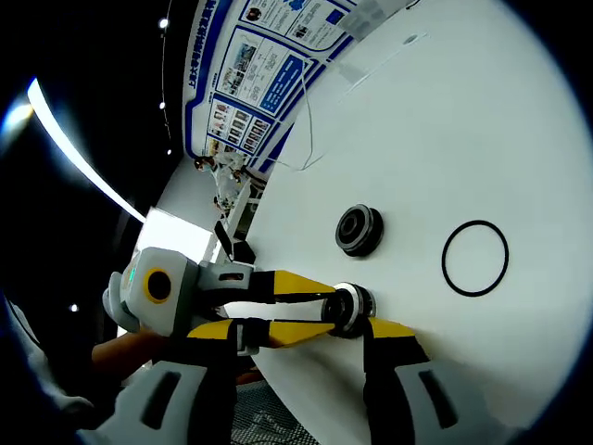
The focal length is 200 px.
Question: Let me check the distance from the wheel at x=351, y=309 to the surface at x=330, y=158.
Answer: 25.8 cm.

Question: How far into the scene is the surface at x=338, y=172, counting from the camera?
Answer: 26.6 cm.

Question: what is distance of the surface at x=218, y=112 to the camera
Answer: 254.2 cm.

